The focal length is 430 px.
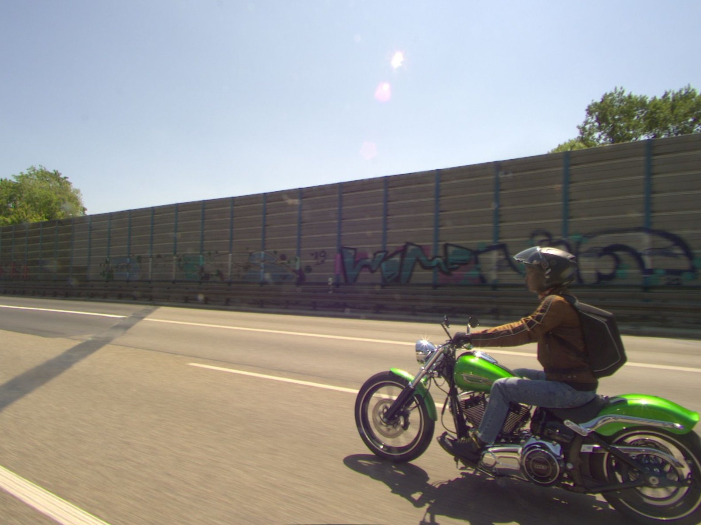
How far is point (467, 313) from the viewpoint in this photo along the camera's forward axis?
1437 centimetres

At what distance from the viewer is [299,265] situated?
18213mm

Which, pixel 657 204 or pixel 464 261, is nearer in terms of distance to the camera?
pixel 657 204

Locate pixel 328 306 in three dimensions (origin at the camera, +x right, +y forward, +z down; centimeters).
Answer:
(-89, 1703, 170)

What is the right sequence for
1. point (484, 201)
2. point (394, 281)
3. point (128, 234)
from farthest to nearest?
1. point (128, 234)
2. point (394, 281)
3. point (484, 201)

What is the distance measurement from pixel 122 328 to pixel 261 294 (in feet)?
22.1

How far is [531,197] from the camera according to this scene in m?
13.8

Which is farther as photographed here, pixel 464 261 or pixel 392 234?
pixel 392 234

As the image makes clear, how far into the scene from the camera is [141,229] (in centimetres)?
2376

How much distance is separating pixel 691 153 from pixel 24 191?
5973 centimetres

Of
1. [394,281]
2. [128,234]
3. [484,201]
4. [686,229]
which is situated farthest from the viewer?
[128,234]

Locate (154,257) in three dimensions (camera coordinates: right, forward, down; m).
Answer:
(-10.77, 23.14, -0.25)

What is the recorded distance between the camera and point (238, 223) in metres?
20.1

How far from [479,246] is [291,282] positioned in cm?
787

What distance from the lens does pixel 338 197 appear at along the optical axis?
1742cm

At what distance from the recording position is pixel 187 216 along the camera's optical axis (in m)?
21.9

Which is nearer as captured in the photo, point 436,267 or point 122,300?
point 436,267

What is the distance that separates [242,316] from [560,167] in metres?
11.1

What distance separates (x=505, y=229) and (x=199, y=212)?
14.7 metres

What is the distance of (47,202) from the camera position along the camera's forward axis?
41.1 metres

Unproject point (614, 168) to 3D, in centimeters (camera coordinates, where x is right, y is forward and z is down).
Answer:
(756, 1274, -260)

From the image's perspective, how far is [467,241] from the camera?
1471 cm

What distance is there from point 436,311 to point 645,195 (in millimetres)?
6735
